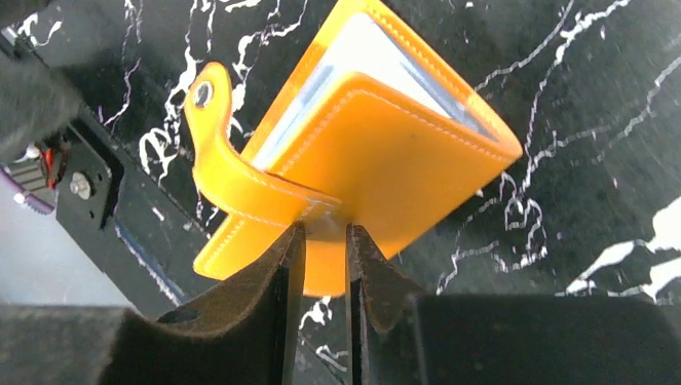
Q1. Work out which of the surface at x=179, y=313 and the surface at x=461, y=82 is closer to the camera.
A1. The surface at x=179, y=313

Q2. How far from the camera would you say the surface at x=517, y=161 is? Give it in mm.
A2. ~155 millimetres

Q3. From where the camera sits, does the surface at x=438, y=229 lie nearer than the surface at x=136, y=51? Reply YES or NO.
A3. YES

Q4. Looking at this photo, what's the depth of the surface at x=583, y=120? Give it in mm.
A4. ~139 millimetres

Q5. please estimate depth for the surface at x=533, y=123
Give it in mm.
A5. ~147 millimetres

